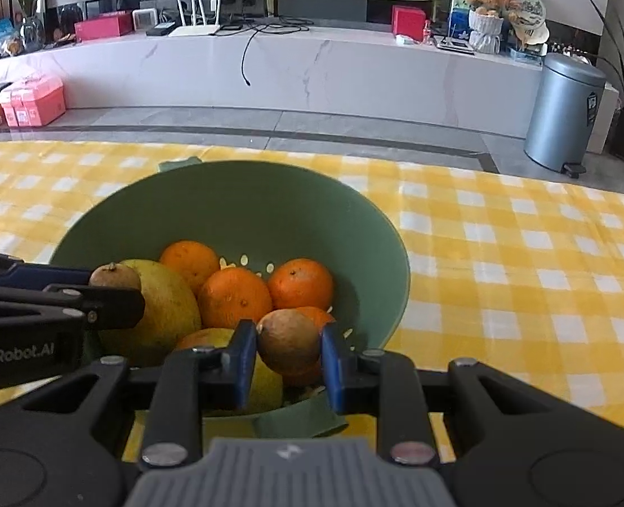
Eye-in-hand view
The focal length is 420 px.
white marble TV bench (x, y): 296,68
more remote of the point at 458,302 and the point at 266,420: the point at 458,302
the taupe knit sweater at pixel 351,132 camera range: not in frame
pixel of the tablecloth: 548,276
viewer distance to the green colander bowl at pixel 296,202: 28.8 cm
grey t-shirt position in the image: no grey t-shirt visible
